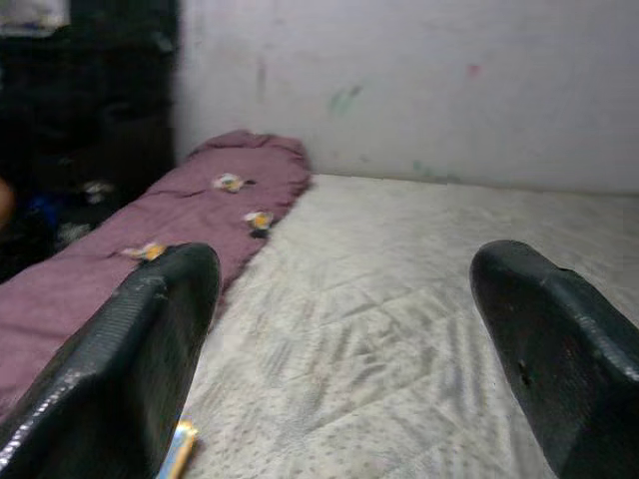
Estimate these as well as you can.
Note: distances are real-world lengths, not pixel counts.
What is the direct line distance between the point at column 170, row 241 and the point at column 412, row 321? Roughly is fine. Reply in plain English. Somewhere around 24 inches.
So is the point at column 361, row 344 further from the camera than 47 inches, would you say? nope
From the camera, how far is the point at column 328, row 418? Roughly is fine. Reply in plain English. 22 inches, roughly.
